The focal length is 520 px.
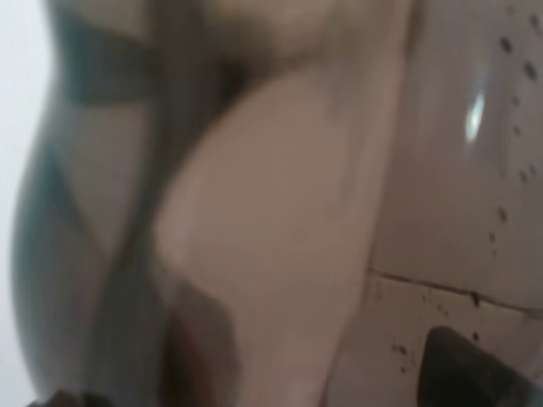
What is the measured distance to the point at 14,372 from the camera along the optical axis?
9.43 inches

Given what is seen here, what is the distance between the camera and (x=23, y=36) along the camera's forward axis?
8.18 inches

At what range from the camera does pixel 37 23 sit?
210mm

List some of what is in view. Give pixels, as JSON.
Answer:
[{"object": "bottle", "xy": [254, 213]}]

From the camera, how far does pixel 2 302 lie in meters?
0.233
